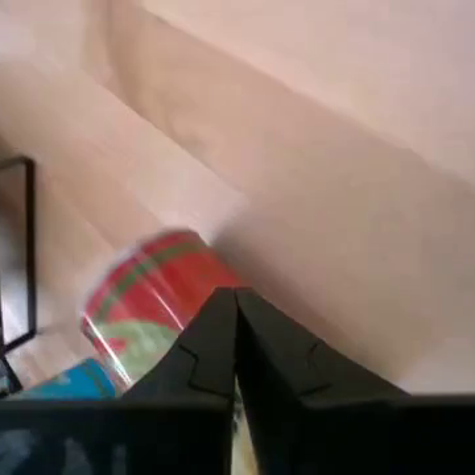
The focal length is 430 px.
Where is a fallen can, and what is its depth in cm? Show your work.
Location: (153, 297)
Edge pixels: (97, 351), (207, 245)
Apparent span = √((207 − 97)² + (351 − 245)²) = 153 px
Actual span ≈ 5.8 cm
Depth = focal length × actual span / apparent span = 430 × 5.8 / 153 = 16.3 cm
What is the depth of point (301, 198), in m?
0.160
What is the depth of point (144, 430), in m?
0.034
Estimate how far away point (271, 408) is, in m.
0.075
